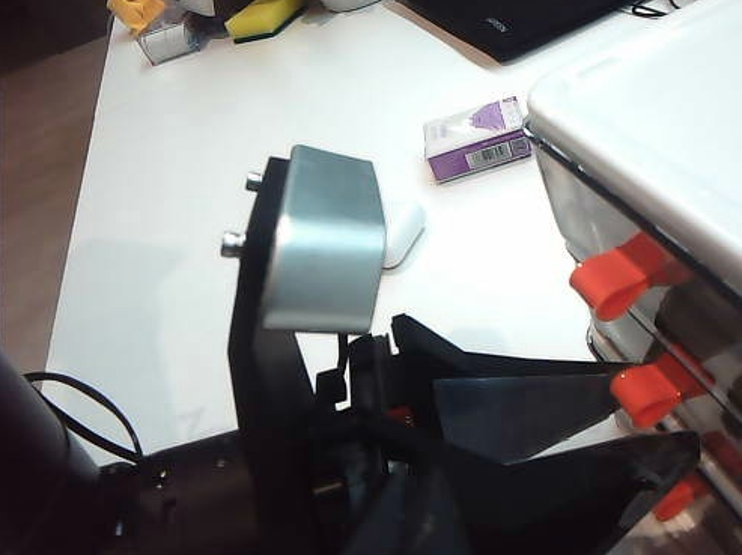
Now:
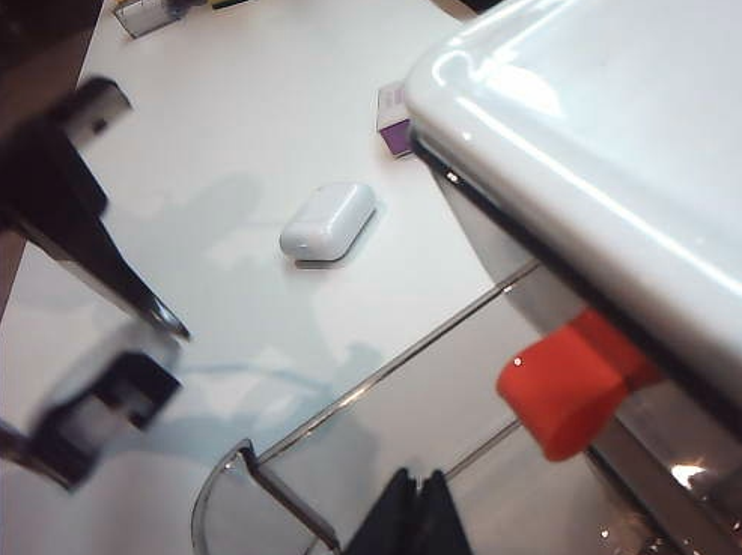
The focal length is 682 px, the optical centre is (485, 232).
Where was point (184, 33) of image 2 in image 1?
[206, 63]
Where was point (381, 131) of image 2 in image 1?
[429, 159]
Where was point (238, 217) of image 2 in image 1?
hidden
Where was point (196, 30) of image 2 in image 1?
[219, 62]
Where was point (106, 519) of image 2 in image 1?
hidden
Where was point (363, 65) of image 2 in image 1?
[395, 103]
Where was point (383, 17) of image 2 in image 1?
[409, 62]
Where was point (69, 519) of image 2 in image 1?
hidden
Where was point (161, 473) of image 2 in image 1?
hidden
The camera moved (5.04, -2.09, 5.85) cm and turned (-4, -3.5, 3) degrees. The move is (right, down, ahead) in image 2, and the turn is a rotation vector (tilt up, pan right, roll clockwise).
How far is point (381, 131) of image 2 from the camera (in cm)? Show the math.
Match in image 1: (429, 159)
Lens distortion: small
Corrected for the turn = (429, 159) rotated by (4, 3.5, -3) degrees = (465, 113)
Shift in x = 465 - 381 = 84 px
Pixels from centre = 465 - 485 = -20 px
Depth = (focal length * move right - pixels from centre * move ahead) / shift = (682 * 5.04 - (-20) * 5.85) / 84 = (3437.28 - (-117)) / 84 = 3554.28 / 84 = 42.3 cm
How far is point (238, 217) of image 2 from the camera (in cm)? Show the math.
Match in image 1: hidden, so can't triangulate
Depth ≈ 46.0 cm
